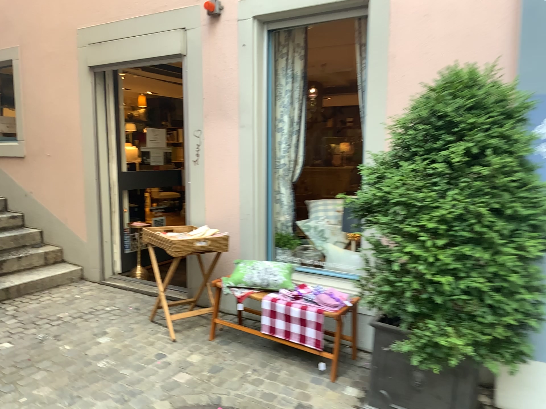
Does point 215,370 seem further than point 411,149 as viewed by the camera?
Yes

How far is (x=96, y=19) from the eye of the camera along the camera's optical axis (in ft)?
14.9

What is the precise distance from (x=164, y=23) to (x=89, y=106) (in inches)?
49.7

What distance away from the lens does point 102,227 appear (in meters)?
4.77

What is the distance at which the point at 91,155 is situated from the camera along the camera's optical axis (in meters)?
4.68

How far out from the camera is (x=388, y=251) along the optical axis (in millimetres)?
2090

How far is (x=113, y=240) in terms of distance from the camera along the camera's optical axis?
15.8 feet

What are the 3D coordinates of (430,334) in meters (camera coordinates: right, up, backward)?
(0.71, -0.57, -2.00)

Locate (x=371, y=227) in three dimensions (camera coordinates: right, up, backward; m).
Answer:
(0.54, -0.12, -2.38)

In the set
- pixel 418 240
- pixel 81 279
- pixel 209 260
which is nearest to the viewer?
pixel 418 240

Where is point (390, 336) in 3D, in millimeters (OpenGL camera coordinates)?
(654, -709, -2445)

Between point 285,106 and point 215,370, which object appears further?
point 285,106

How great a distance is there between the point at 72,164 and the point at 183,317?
2392 mm

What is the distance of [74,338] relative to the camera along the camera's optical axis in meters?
3.30

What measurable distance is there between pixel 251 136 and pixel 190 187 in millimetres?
823

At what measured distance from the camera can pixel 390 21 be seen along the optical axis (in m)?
2.96

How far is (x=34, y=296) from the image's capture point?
4.27 meters

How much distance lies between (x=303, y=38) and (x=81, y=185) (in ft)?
8.99

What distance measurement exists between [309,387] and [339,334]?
443 millimetres

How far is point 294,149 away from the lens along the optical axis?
12.6 ft

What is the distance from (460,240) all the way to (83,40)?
13.5 ft

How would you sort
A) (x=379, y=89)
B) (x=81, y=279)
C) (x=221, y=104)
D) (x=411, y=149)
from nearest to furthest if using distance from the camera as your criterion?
1. (x=411, y=149)
2. (x=379, y=89)
3. (x=221, y=104)
4. (x=81, y=279)

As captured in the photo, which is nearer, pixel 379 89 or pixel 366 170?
pixel 366 170
